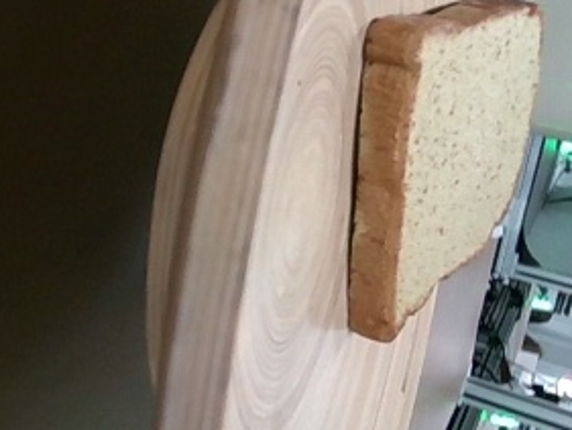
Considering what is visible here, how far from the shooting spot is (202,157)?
3.75 inches

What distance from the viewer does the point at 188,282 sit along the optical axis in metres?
0.094

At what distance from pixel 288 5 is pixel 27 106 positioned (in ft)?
0.309

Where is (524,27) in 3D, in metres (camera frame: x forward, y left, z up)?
(0.238, -0.070, 0.056)

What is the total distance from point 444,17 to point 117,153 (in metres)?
0.093

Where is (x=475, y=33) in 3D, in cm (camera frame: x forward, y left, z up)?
(20.7, -4.9, 4.7)

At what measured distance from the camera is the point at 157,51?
0.217 meters

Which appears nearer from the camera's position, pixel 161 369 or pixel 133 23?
pixel 161 369

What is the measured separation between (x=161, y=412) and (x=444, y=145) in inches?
5.35

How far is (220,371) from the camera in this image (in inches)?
3.72

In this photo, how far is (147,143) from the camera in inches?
8.86

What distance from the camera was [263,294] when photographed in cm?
16.3

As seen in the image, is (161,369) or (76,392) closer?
(161,369)

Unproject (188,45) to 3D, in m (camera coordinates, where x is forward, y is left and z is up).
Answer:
(0.233, 0.029, 0.050)

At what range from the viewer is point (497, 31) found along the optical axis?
0.220m

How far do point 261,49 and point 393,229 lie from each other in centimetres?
11.3

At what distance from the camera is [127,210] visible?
22.3 centimetres

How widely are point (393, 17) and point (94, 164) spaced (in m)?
0.083

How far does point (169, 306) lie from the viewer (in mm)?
95

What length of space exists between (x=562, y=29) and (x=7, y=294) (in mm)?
600
